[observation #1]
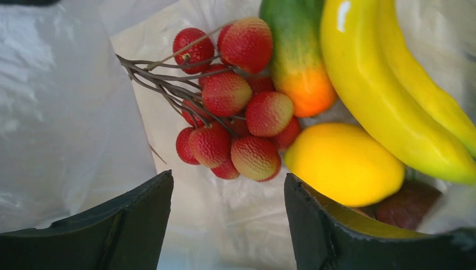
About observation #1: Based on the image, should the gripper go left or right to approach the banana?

right

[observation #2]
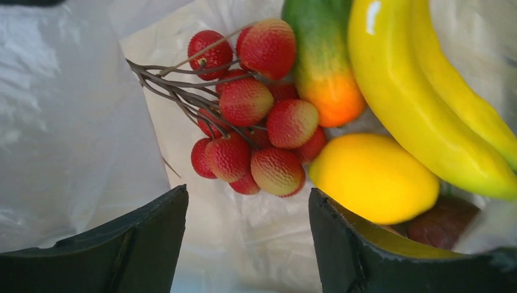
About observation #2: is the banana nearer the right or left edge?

right

